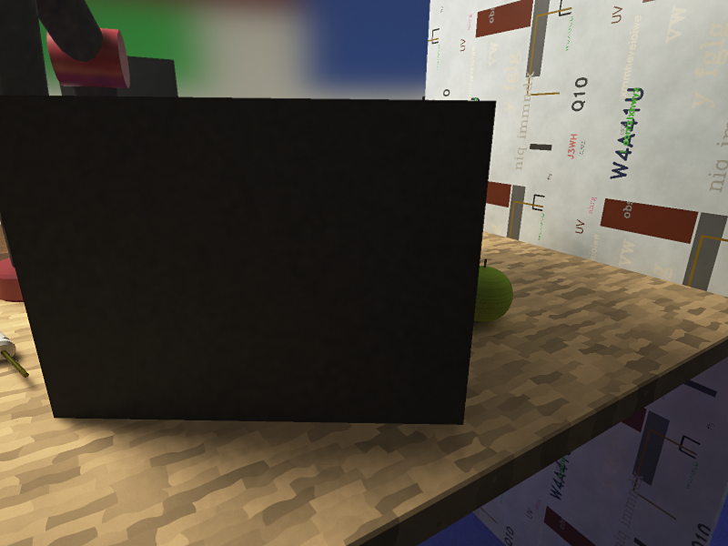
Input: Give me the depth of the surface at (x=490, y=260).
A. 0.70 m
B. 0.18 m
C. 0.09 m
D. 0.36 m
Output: A
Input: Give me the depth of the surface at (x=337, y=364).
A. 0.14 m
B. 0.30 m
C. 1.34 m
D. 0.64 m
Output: B
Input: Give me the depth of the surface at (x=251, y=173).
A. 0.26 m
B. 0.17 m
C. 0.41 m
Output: A
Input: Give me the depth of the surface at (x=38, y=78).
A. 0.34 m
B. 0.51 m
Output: B
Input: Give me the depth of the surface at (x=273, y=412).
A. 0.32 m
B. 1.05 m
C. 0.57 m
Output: A
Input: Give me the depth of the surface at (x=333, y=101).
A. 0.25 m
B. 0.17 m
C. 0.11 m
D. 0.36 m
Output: A
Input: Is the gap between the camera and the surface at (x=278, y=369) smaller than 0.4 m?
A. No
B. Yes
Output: B
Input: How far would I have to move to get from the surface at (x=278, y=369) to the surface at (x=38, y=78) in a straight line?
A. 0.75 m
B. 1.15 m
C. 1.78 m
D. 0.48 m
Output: D
